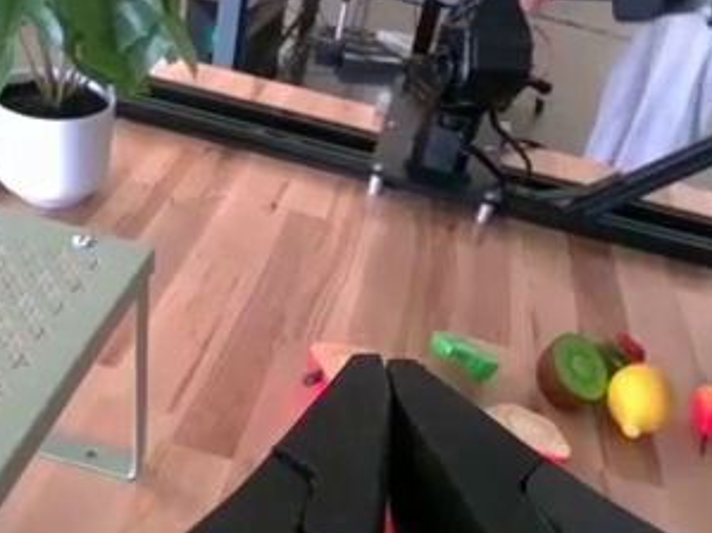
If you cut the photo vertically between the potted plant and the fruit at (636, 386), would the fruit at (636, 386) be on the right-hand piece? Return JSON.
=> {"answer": "yes"}
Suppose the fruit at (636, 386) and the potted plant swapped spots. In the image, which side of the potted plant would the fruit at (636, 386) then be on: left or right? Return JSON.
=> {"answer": "left"}
